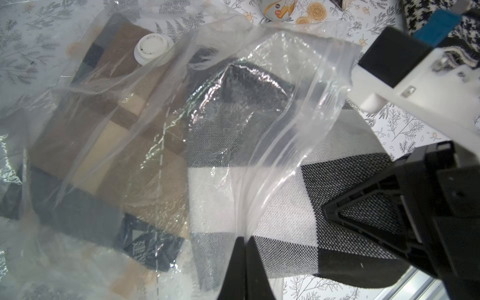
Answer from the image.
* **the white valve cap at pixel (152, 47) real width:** 1.6 inches.
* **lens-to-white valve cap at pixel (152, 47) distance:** 11.0 inches.
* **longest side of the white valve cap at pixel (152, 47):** 2.6 inches.
